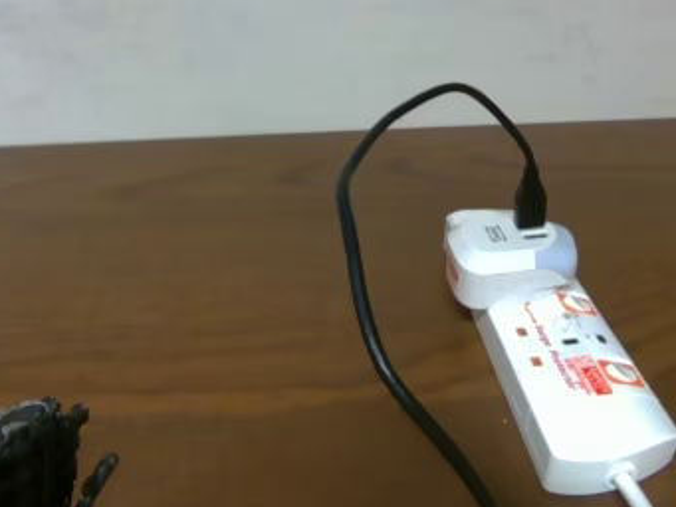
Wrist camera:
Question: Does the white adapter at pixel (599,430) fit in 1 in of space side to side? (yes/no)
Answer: no

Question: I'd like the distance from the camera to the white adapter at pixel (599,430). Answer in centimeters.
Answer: approx. 27.2 cm

